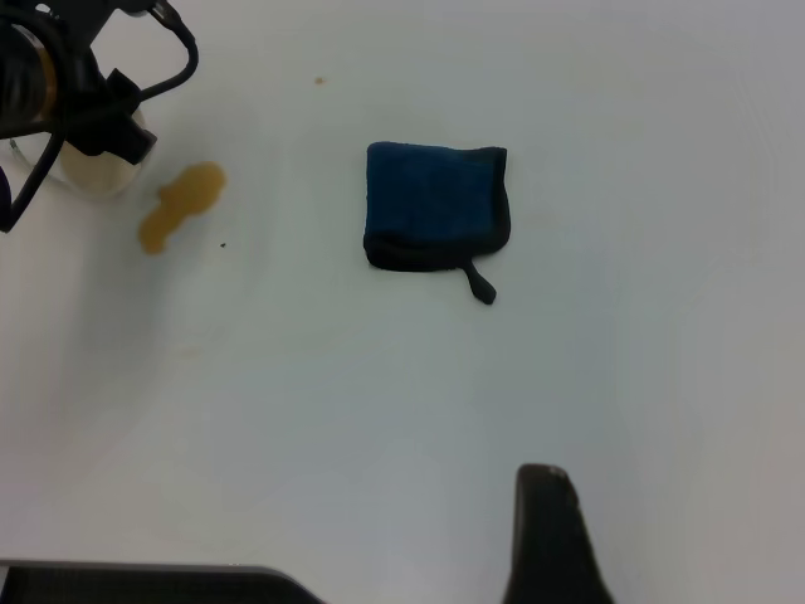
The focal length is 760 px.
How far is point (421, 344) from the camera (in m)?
0.540
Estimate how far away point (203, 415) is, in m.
0.518
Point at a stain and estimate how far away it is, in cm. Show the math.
Pixel: (194, 191)
Endpoints: (140, 239), (219, 168)
Span in pixels = √((219 - 140)² + (239 - 168)²) = 106 px
True span ≈ 8.9 cm
Depth = focal length · true span / span in pixels = 760 · 8.9 / 106 = 63.8 cm
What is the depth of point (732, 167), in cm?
61.2
